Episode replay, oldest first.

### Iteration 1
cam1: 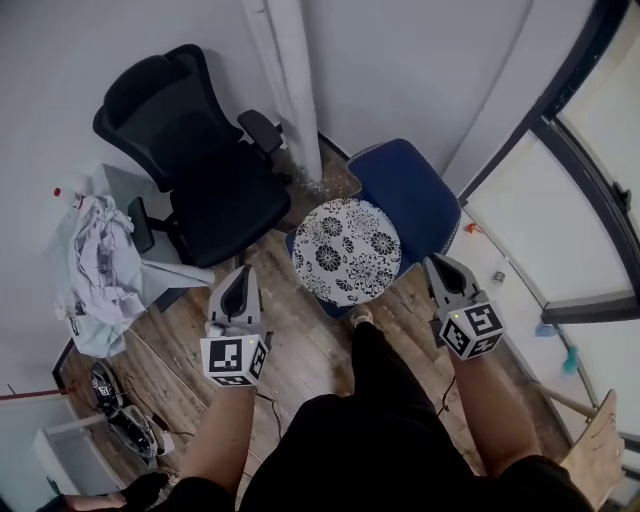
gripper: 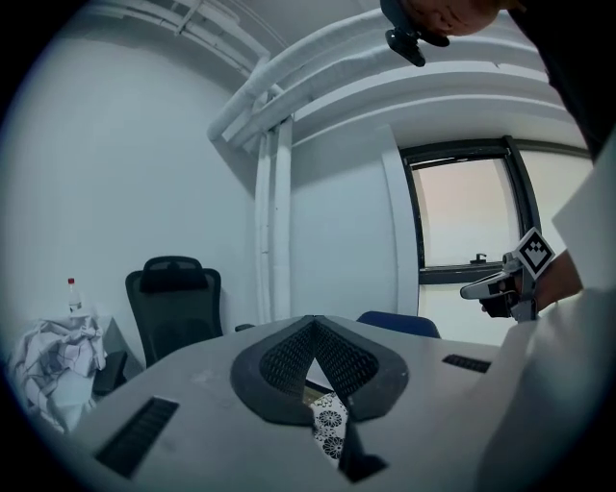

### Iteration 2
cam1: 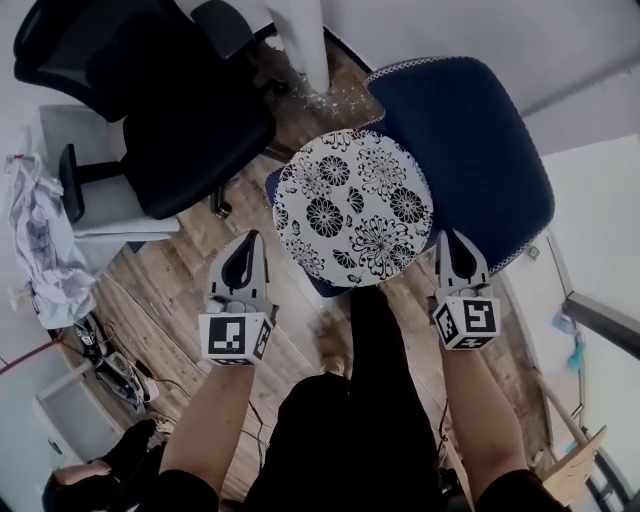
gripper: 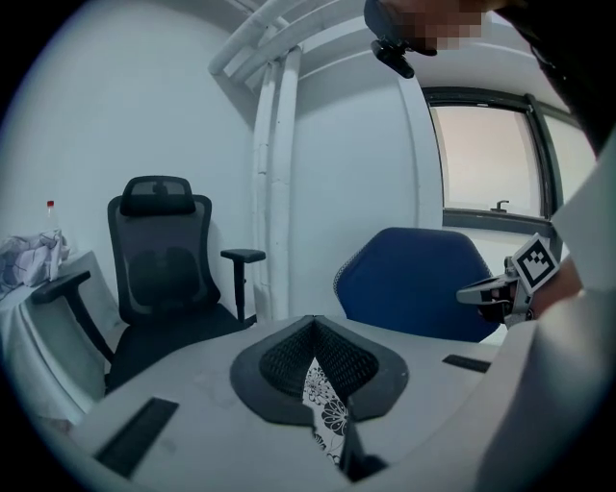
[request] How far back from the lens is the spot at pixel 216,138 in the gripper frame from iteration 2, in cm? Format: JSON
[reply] {"result_cm": 68.0}
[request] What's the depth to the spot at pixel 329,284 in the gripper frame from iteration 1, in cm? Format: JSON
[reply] {"result_cm": 79.6}
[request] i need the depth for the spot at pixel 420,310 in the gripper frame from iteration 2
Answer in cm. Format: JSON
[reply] {"result_cm": 32.6}
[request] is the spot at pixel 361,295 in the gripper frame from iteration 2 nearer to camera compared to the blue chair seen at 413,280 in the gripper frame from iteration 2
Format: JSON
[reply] {"result": false}
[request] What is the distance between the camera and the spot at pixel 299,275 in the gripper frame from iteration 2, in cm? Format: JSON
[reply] {"result_cm": 83.0}
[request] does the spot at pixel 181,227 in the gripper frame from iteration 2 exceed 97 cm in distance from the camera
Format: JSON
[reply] {"result": false}
